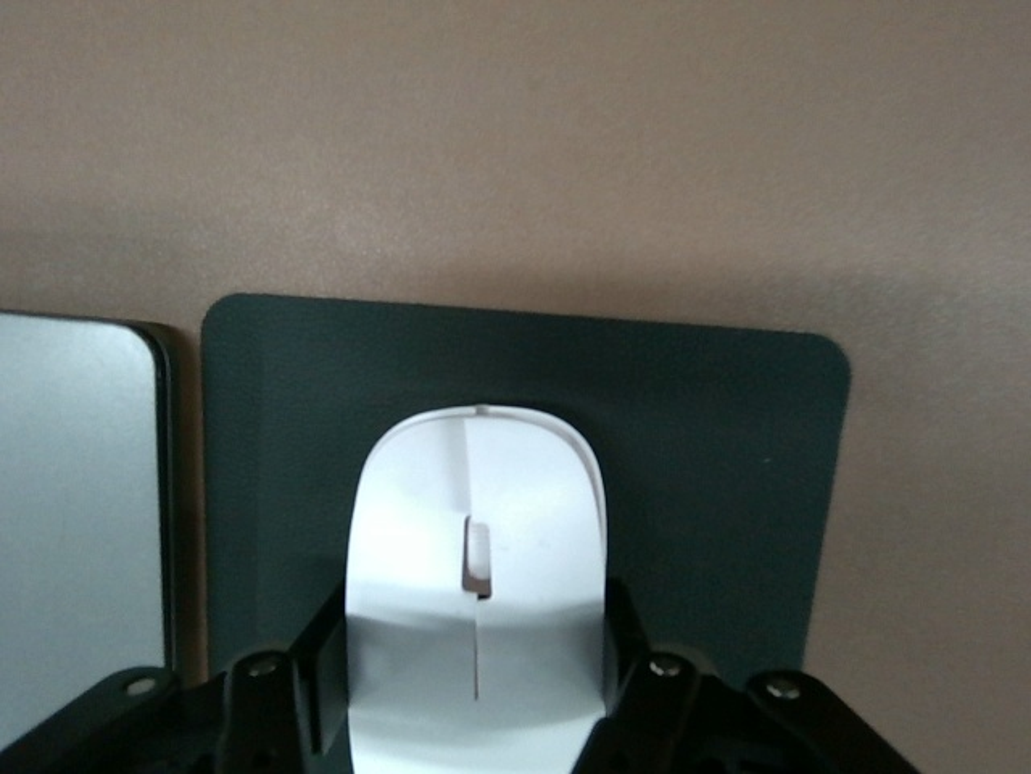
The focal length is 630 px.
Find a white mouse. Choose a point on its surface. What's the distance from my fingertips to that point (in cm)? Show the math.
Where the fingertips would meet: pixel (481, 630), depth ≈ 16.4 cm
White mouse: pixel (474, 608), depth ≈ 12.9 cm
Ahead = object depth − fingertip depth = 12.9 − 16.4 = -3.5 cm
Right of the fingertips ≈ 0.1 cm
Down from the fingertips ≈ -1.8 cm
Straight-line distance = √(ahead² + right² + down²) = √((-3.5)² + 0.1² + (-1.8)²) = 3.9 cm
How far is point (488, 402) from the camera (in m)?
0.157
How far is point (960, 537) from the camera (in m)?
0.162
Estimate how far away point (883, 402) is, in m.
0.157
